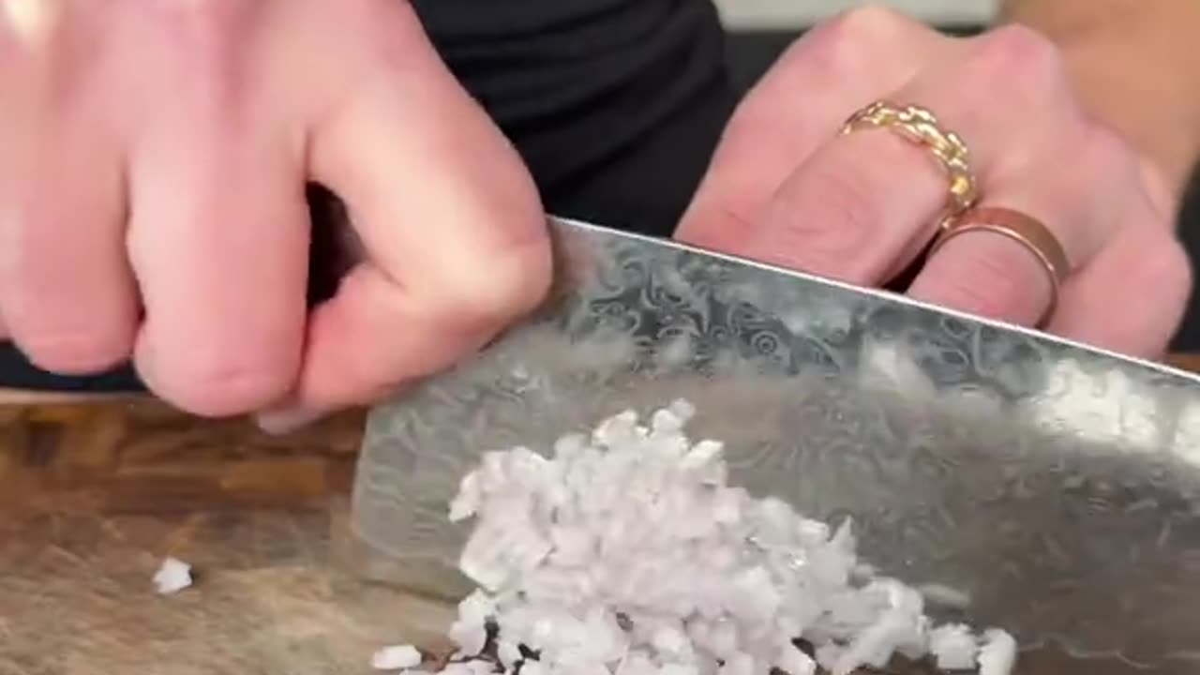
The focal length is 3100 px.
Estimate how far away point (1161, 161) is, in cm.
54.8
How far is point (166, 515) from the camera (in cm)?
52.4
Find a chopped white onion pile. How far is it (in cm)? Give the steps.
Location: (671, 569)
Opposite edges: (450, 517), (1012, 641)
Size in the image = √((1012 - 450)² + (641 - 517)²) = 576 px
True size ≈ 9.1 cm
Depth = focal length · true size / size in the image = 3100 · 9.1 / 576 = 49.0 cm
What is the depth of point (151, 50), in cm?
41.9
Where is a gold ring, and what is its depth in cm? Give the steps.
Location: (1019, 234)
Opposite edges: (960, 214), (1070, 269)
Size in the image = √((1070 - 960)² + (269 - 214)²) = 123 px
True size ≈ 1.9 cm
Depth = focal length · true size / size in the image = 3100 · 1.9 / 123 = 47.9 cm
